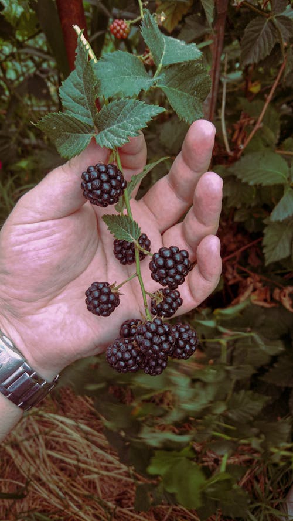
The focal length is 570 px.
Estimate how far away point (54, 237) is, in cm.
34.7
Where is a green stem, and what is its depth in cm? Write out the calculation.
Location: (136, 248)
Opposite edges: (116, 149), (149, 319)
Size in the image = sqrt((149 - 116)^2 + (319 - 149)^2) = 173 px
Real size ≈ 9.6 cm
Depth = focal length * real size / size in the image = 570 * 9.6 / 173 = 31.6 cm
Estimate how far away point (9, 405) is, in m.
0.38
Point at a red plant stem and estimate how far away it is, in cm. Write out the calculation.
Location: (264, 109)
Opposite edges: (237, 158), (285, 57)
Size in the image = sqrt((285 - 237)^2 + (158 - 57)^2) = 112 px
Real size ≈ 8.7 cm
Depth = focal length * real size / size in the image = 570 * 8.7 / 112 = 44.3 cm
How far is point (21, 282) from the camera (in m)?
0.36
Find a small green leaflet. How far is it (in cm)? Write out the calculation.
Location: (80, 88)
Opposite edges: (79, 37), (80, 120)
Size in the image = sqrt((80 - 79)^2 + (120 - 37)^2) = 83 px
Real size ≈ 4.2 cm
Depth = focal length * real size / size in the image = 570 * 4.2 / 83 = 28.8 cm
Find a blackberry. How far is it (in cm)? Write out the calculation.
Location: (103, 184)
Opposite edges: (81, 184), (126, 184)
Size in the image = 126 - 81 = 45 px
Real size ≈ 2.4 cm
Depth = focal length * real size / size in the image = 570 * 2.4 / 45 = 30.4 cm
